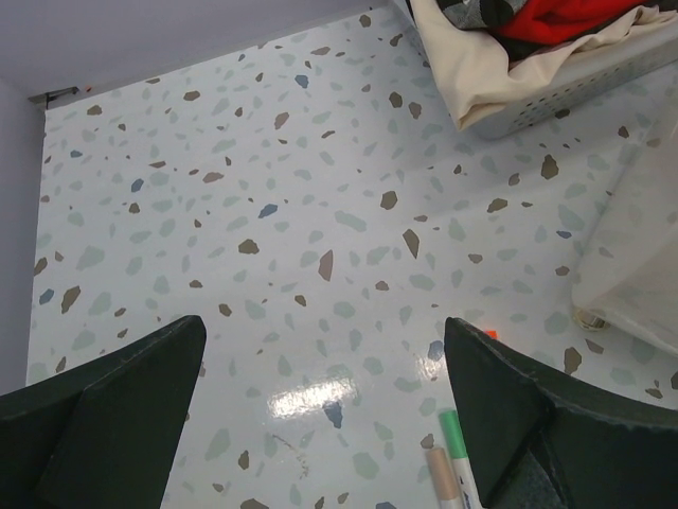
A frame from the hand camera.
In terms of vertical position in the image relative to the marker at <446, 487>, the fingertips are further up.
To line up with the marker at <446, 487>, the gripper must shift right.
